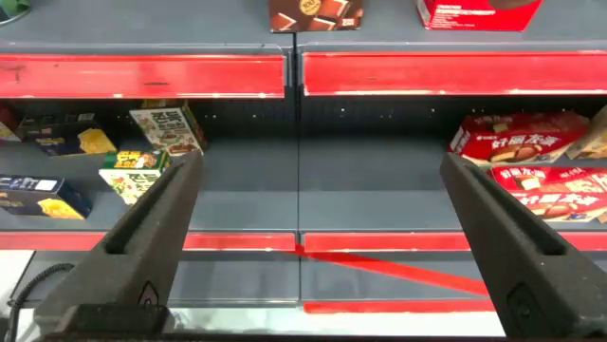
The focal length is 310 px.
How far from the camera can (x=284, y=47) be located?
302 mm

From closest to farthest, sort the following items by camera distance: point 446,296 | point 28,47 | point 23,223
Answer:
point 28,47 → point 23,223 → point 446,296

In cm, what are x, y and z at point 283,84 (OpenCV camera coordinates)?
(-2.2, -8.2, 31.2)

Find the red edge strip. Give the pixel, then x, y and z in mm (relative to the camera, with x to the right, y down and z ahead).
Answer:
[256, 75], at (-48, -89, 308)

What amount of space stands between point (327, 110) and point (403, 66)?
0.45 metres

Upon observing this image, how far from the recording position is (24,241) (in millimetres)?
664

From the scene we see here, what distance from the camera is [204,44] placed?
0.30 m

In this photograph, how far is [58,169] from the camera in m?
0.73

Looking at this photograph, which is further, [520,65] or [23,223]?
[23,223]

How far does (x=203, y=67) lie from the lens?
30.3cm

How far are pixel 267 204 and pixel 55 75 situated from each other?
44.5 centimetres

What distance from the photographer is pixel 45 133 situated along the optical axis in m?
0.69

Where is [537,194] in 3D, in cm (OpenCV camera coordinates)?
(50.1, 5.7, 69.8)

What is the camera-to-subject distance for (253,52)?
0.995 ft

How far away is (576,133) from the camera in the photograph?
679 mm

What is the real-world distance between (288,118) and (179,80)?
473mm

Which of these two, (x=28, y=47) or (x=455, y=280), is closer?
(x=28, y=47)

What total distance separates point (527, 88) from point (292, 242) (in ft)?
1.59
